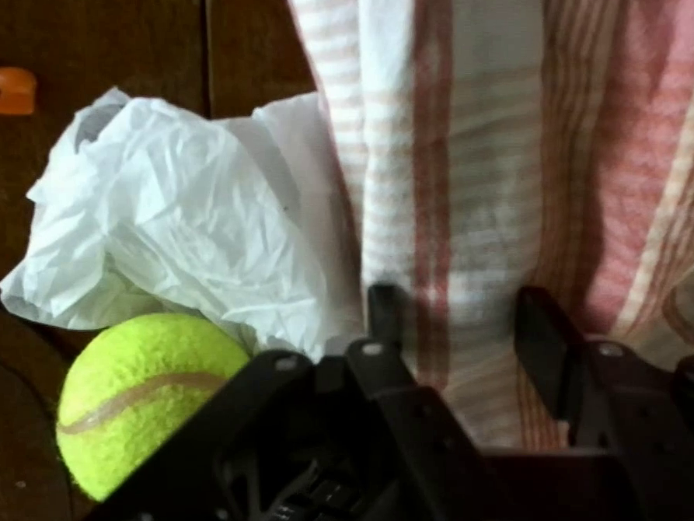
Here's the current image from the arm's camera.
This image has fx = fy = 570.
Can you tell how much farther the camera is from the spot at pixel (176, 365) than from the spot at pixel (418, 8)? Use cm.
4.6 centimeters
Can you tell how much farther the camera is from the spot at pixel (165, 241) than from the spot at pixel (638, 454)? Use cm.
7.4 centimeters
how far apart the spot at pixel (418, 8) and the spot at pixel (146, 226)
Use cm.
9.2 centimeters
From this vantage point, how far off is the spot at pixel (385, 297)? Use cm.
15.4 centimeters
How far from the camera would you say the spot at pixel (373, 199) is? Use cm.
14.7 centimeters
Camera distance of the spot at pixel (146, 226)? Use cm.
15.9 centimeters
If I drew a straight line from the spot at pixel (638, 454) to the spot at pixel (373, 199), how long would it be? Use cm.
8.4 centimeters
